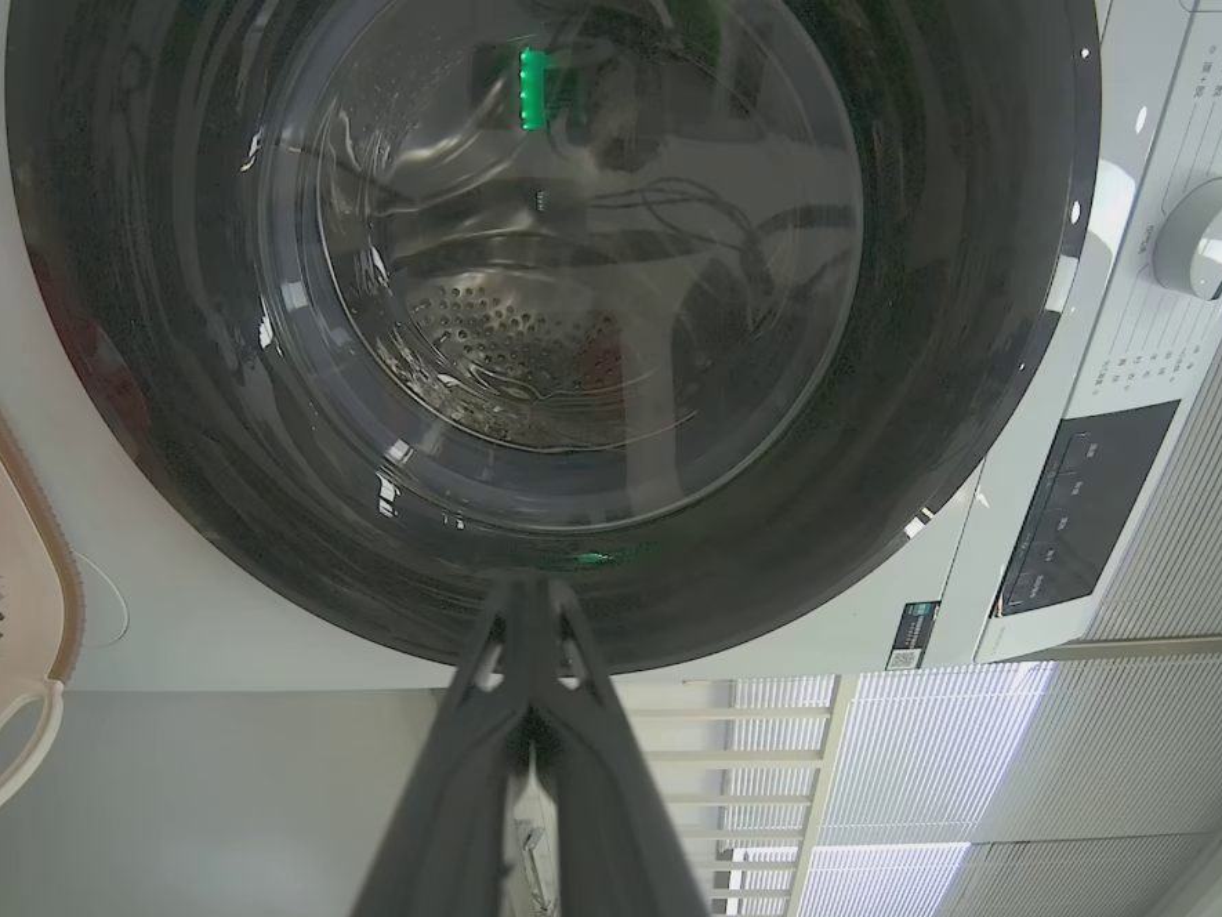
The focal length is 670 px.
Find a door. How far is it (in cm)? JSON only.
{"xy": [122, 347], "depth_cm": 34.0}
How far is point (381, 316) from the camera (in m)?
0.393
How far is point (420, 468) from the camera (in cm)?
42.7
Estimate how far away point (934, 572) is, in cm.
44.2
